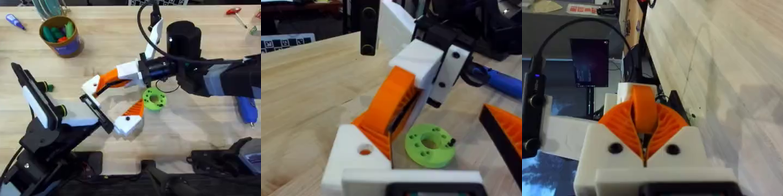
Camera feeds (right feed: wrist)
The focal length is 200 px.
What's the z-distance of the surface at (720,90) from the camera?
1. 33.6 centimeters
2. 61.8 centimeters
1
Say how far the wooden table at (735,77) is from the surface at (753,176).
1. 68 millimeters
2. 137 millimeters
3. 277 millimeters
2
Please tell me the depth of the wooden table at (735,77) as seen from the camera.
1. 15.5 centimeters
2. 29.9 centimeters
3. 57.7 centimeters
2
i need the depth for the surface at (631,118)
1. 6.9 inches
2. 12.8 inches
1
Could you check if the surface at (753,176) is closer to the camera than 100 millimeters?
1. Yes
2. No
2
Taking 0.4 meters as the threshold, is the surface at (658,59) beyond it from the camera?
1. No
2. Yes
2
